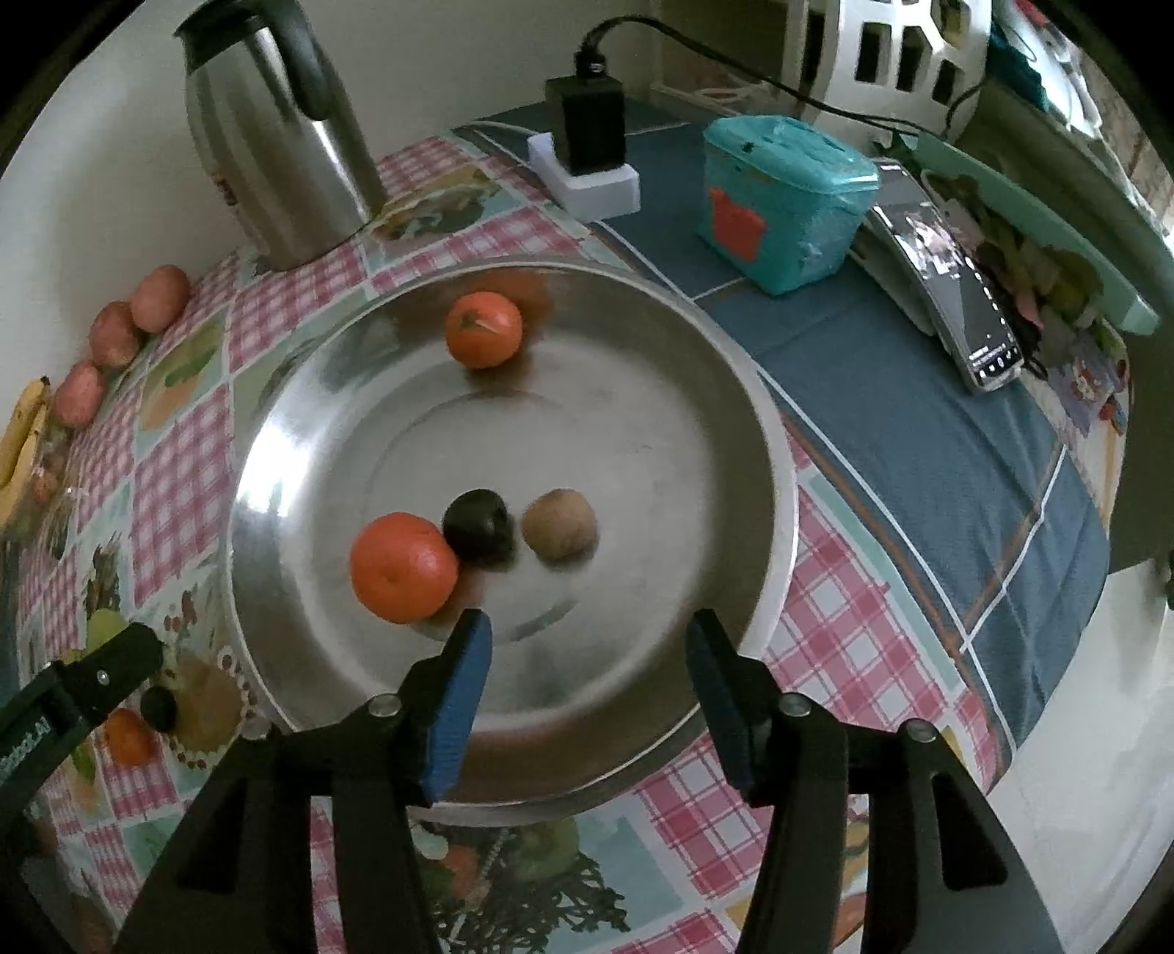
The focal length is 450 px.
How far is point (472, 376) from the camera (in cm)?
21.0
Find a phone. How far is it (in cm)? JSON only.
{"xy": [931, 253], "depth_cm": 18.0}
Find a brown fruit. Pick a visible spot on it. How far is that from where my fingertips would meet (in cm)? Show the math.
Where the fingertips would meet: pixel (588, 629), depth ≈ 12.9 cm
Brown fruit: pixel (560, 528), depth ≈ 16.0 cm
Forward = object depth - fingertip depth = 16.0 - 12.9 = 3.1 cm
Right of the fingertips ≈ -1.0 cm
Down from the fingertips ≈ -2.8 cm
Straight-line distance = √(forward² + right² + down²) = √(3.1² + (-1.0)² + (-2.8)²) = 4.3 cm
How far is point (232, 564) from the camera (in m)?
0.150
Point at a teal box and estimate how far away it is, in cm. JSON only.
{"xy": [789, 194], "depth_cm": 15.6}
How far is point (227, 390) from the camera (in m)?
0.232
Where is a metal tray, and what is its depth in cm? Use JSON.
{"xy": [625, 398], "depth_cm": 19.6}
